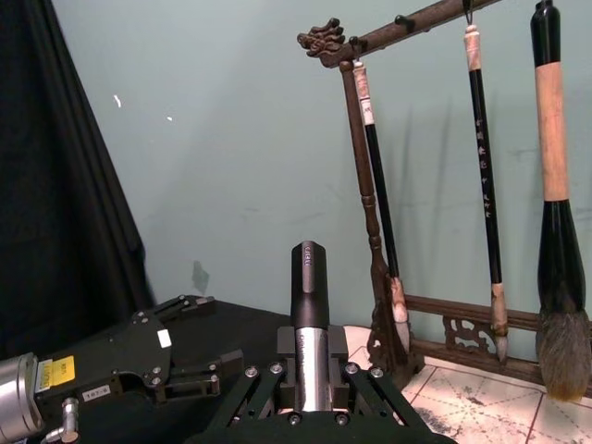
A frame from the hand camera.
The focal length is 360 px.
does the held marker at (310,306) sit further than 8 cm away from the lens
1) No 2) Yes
2
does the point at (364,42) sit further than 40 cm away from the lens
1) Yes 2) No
2
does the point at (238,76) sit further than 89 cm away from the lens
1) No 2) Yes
1
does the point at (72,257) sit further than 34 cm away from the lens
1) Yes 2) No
1
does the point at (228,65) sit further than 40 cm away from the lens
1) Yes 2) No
1
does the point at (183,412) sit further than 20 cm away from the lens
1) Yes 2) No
1
